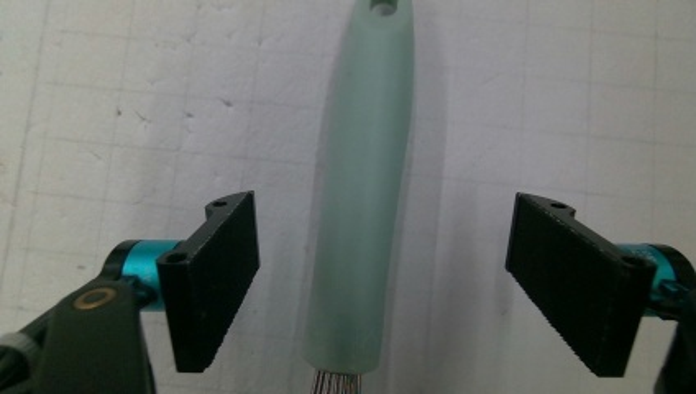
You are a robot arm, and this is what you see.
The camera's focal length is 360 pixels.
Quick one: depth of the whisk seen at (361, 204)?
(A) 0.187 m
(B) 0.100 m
B

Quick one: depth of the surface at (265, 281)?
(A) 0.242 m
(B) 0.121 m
B

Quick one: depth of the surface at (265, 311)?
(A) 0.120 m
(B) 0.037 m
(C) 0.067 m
A

